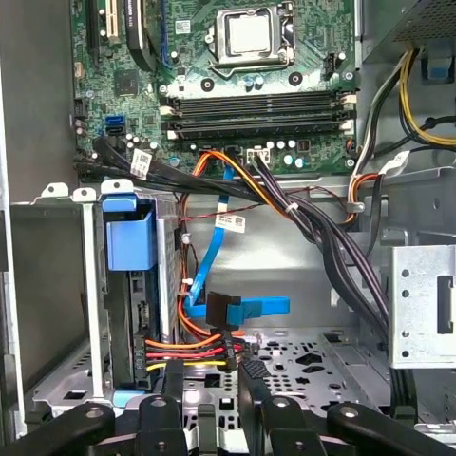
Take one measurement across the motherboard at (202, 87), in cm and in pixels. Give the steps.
Actual span ≈ 24.4 cm
Edges: (75, 87), (355, 87)
Apparent span = 355 - 75 = 280 px
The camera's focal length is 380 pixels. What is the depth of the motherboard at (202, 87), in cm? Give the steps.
Depth = focal length * actual span / apparent span = 380 * 24.4 / 280 = 33.1 cm
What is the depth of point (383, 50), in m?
0.298
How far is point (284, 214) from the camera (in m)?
0.274
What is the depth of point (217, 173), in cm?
32.5
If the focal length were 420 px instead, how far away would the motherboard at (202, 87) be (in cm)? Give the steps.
Depth = focal length * actual span / apparent span = 420 * 24.4 / 280 = 36.6 cm
